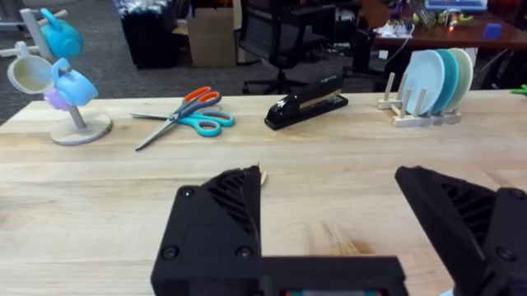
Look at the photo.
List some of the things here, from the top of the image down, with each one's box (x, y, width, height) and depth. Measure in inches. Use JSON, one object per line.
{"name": "black office chair", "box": [240, 0, 87, 94], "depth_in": 76.1}
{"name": "cardboard box", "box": [188, 7, 48, 60], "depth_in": 109.3}
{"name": "blue mug", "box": [40, 8, 42, 50], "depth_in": 18.6}
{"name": "wooden mug tree", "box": [0, 8, 112, 138], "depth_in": 21.2}
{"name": "cream mug", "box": [7, 41, 47, 54], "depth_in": 17.8}
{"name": "light blue plate", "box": [432, 49, 27, 64], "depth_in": 19.6}
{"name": "cream plate", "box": [445, 49, 28, 63], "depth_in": 19.9}
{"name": "light blue plate", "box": [403, 50, 42, 64], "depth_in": 20.6}
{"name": "blue mug", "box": [51, 58, 47, 48], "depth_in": 18.4}
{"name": "black stapler", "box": [265, 75, 83, 55], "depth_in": 22.5}
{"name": "scissors", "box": [131, 86, 102, 65], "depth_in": 23.3}
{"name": "purple mug", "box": [44, 87, 25, 24], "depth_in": 18.9}
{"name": "scissors", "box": [132, 110, 103, 27], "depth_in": 21.8}

